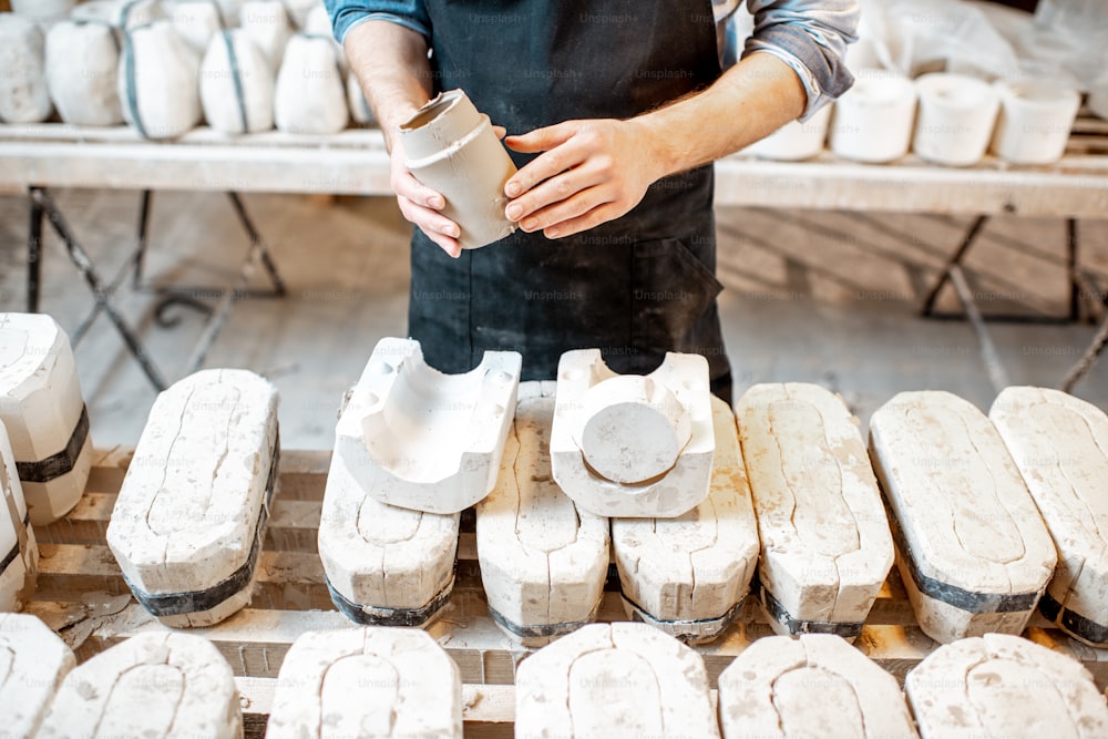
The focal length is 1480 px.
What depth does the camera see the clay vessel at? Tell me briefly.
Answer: The camera is 1.42m from the clay vessel.
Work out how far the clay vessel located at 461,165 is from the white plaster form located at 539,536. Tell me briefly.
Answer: Approximately 0.37m.
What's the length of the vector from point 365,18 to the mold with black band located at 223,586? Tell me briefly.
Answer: Close to 0.74m.
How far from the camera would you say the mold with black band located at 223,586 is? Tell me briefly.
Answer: Looks like 1.46m.
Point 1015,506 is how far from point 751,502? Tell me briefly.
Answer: I'd say 0.26m.
